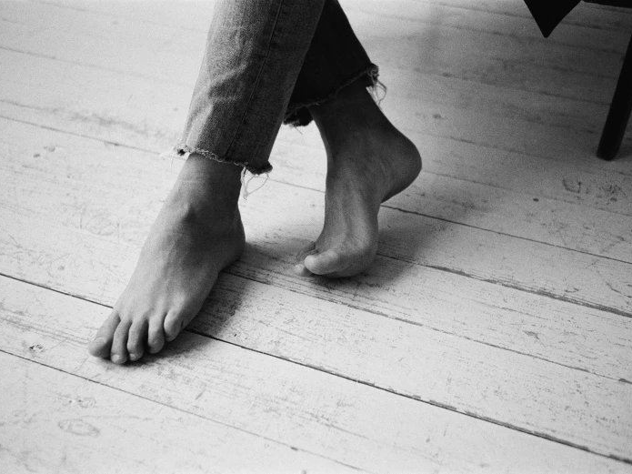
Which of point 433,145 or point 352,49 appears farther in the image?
point 433,145

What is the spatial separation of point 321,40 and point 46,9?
3.58 feet

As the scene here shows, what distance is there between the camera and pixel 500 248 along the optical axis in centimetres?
104

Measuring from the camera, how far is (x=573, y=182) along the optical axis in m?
1.18

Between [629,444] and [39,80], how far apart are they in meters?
1.35

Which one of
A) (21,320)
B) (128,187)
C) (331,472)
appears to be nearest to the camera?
(331,472)

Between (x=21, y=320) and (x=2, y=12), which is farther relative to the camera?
(x=2, y=12)

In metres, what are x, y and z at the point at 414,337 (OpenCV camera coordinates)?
(0.14, 0.14, 0.89)

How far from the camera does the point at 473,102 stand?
140 centimetres

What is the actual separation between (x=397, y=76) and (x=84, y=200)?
77cm

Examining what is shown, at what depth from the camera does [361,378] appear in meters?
0.83

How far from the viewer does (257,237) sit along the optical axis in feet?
3.48

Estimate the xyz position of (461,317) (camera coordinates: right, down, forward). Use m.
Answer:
(0.21, 0.12, 0.92)

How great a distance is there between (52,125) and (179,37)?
473 millimetres

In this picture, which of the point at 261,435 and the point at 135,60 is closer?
the point at 261,435

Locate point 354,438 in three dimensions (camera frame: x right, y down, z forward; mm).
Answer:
(46, 241, 760)

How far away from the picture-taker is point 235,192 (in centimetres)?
91

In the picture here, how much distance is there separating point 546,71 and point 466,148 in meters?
0.40

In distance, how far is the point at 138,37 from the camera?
1.61 metres

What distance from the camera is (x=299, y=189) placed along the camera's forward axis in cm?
117

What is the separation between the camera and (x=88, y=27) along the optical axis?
1.65 metres

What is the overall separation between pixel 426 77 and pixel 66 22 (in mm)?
959

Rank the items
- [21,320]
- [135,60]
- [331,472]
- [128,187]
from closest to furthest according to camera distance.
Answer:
1. [331,472]
2. [21,320]
3. [128,187]
4. [135,60]
